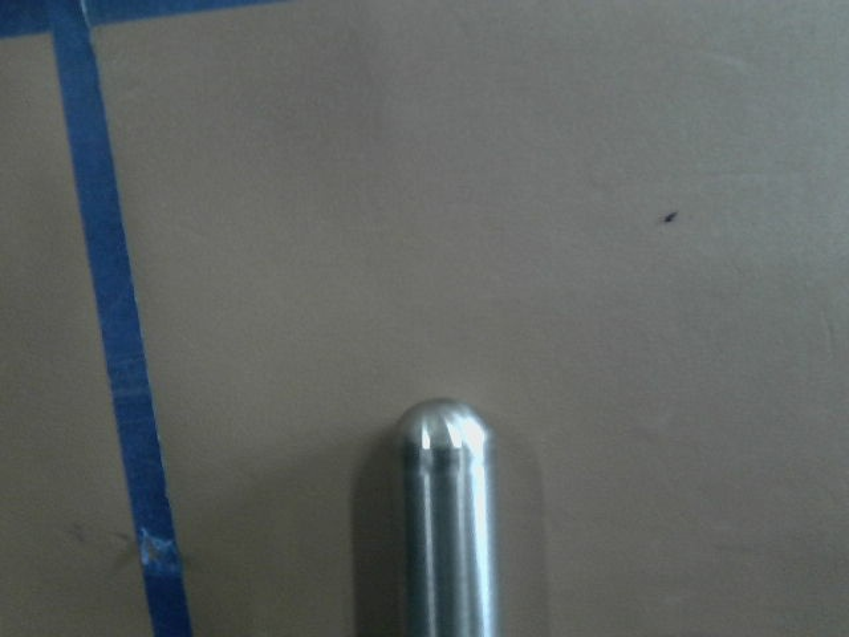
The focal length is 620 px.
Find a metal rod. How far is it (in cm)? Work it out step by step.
Pixel: (446, 441)
Opposite edges: (405, 520), (494, 517)
Size in pixels = √((494 − 405)² + (520 − 517)²) = 89 px
True size ≈ 2.1 cm
Depth = focal length × true size ÷ size in pixels = 620 × 2.1 ÷ 89 = 14.6 cm
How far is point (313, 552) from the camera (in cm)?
15.4
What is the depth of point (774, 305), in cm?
15.1
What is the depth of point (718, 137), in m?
0.148
